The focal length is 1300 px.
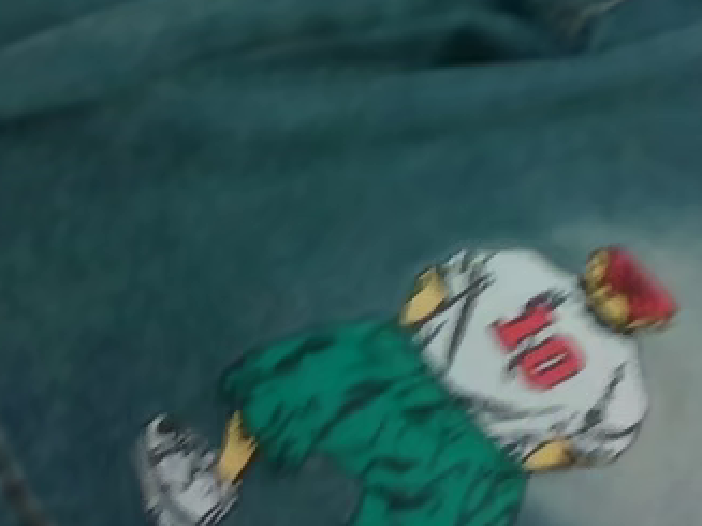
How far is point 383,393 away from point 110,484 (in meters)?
0.071

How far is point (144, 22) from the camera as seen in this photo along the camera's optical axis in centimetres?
29.0

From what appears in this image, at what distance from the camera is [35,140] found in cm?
27.5

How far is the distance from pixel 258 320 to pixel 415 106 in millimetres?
83

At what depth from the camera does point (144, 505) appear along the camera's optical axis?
0.832 feet

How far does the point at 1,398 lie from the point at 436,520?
0.096 meters

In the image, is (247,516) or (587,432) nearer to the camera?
(247,516)

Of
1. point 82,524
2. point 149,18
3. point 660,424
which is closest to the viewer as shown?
point 82,524

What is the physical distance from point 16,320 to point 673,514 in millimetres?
160

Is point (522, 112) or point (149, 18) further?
point (522, 112)

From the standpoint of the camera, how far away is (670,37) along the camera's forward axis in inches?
16.43

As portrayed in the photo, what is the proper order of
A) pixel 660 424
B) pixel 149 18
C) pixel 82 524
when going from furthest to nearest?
pixel 660 424 > pixel 149 18 > pixel 82 524

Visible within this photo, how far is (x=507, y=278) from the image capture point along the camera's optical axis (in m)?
0.339

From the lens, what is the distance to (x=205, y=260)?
0.961 feet

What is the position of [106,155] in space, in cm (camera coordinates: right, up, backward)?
(-5.4, 2.4, -28.7)

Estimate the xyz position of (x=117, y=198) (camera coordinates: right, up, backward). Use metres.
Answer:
(-0.052, 0.014, -0.286)

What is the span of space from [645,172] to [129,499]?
0.204 m

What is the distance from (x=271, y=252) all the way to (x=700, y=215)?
0.494 feet

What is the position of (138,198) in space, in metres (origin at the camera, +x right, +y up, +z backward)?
(-0.048, 0.014, -0.290)

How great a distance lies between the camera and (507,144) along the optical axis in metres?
0.368

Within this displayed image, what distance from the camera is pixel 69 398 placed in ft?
0.844

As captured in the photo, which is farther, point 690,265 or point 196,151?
point 690,265

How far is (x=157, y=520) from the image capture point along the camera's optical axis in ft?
0.830
